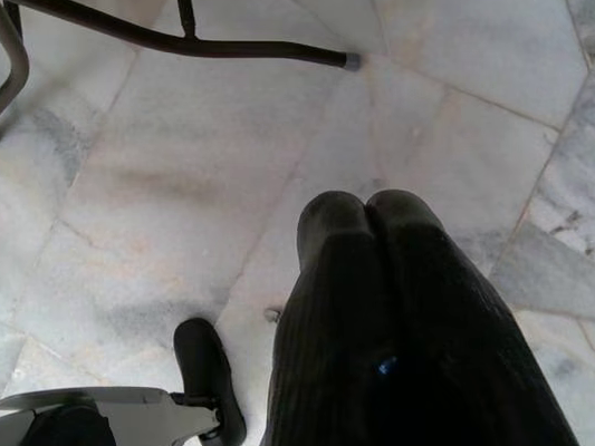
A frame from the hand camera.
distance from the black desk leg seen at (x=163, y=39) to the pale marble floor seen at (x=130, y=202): 0.28 m
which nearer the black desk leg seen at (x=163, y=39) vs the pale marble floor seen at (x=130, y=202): the black desk leg
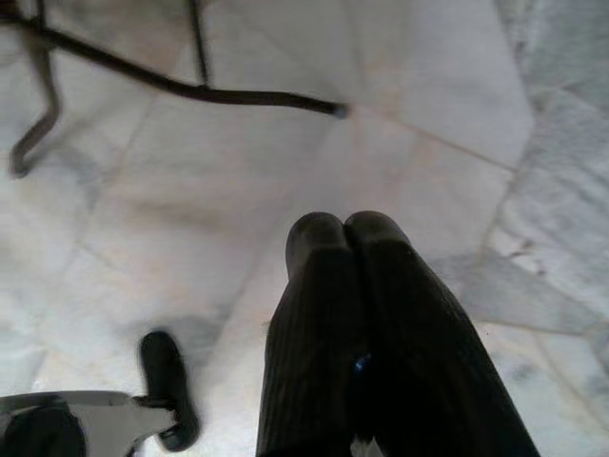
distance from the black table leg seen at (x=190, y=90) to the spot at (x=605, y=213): 0.69 m
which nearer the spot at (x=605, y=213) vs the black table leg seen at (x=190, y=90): the black table leg seen at (x=190, y=90)
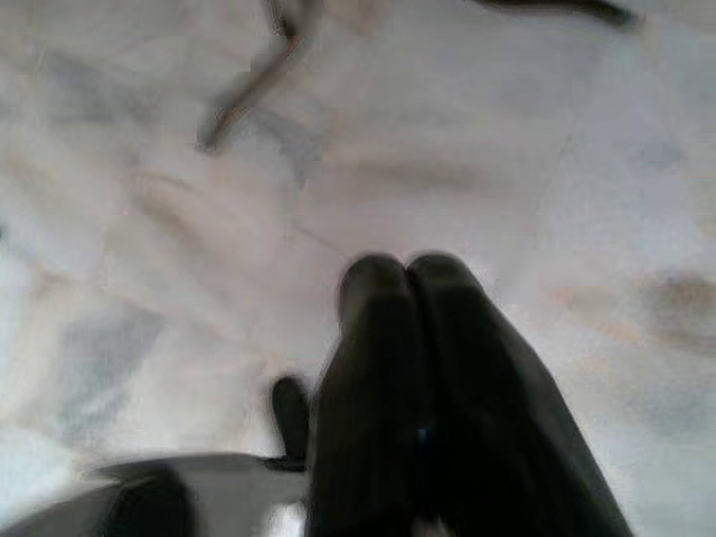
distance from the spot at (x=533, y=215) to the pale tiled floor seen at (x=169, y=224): 0.54 m
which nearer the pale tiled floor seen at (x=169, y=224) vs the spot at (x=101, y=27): the pale tiled floor seen at (x=169, y=224)
